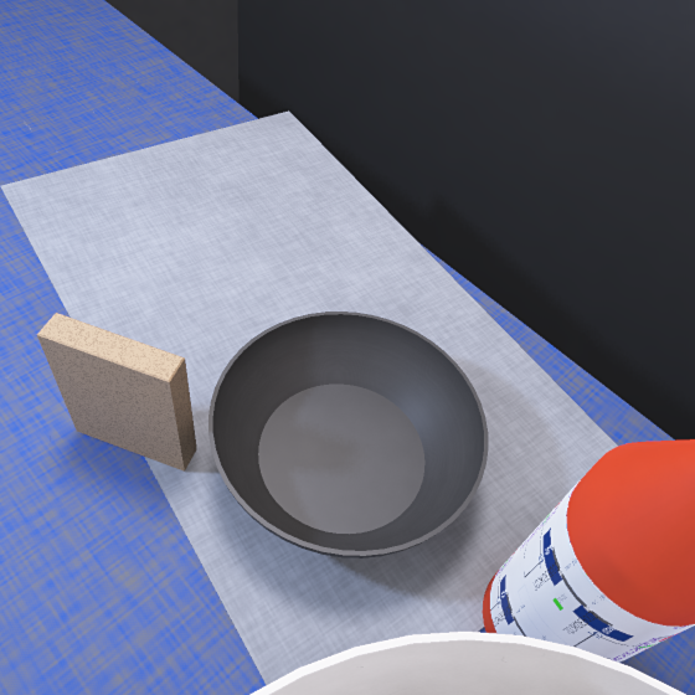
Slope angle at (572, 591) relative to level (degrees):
90°
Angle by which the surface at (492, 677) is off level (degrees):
88°
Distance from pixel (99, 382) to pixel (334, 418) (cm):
15.1 centimeters
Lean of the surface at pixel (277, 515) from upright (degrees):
40°
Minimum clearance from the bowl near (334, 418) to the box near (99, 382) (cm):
1.0 centimeters
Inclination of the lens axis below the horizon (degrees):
51°
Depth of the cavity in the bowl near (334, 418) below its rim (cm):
4.4 centimeters
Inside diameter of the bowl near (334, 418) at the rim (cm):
15.9 centimeters
